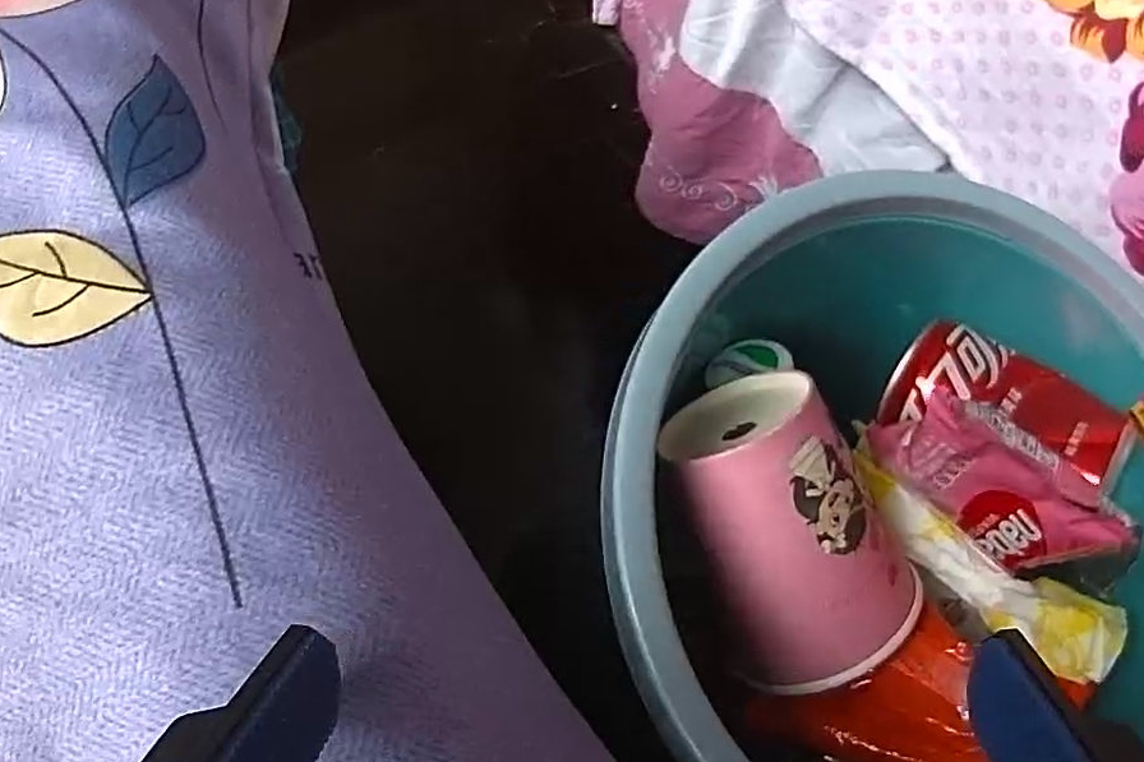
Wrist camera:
- From this photo, how wide is the pink paper cup? A rough figure will do.
- ~0.05m
- How far from the camera would you say the round teal trash bin is? A rough figure will do.
- ~0.27m
- Say the depth of the pink paper cup. A rough figure will do.
- ~0.22m
- Determine the length of the pink paper cup. A rough figure will do.
- ~0.10m
